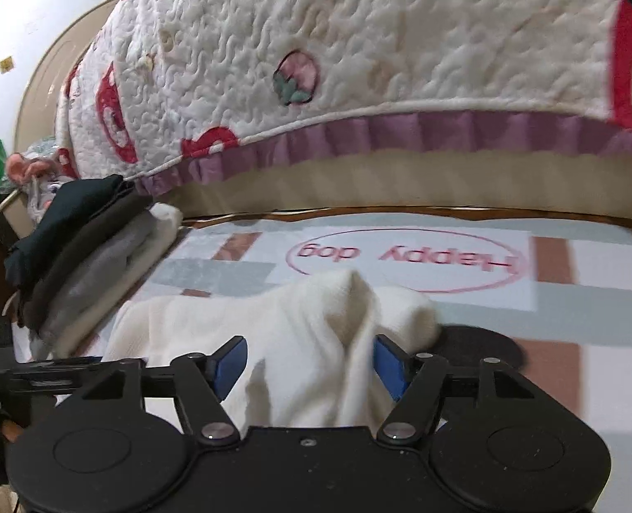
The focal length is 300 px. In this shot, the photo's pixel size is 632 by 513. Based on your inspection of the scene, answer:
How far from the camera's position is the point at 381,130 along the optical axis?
0.321 meters

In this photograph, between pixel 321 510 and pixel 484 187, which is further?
pixel 484 187

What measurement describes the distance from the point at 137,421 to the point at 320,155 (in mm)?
376

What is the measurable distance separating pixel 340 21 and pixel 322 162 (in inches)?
7.63

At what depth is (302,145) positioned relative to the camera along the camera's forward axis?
0.388 metres

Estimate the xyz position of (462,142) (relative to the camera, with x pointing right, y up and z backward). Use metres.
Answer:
(0.154, 0.121, -0.282)

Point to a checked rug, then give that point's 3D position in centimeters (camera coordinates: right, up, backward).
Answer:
[562,316], at (20.2, -4.6, -18.8)

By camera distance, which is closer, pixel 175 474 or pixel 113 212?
pixel 175 474

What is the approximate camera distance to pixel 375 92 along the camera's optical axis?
29.5 cm

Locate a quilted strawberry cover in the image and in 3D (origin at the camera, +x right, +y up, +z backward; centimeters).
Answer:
(355, 60), at (4.3, 21.0, -27.8)

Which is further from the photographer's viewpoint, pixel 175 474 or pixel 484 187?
pixel 484 187

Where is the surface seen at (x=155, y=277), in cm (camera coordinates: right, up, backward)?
(-28.9, -3.5, -49.8)

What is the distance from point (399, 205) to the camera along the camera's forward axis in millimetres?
391

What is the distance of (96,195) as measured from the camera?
43.9 centimetres

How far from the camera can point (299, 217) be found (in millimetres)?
467

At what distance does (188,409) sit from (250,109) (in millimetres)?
410

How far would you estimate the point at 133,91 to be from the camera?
44.7cm

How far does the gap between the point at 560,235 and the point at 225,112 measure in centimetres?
46.3

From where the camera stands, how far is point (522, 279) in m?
0.233
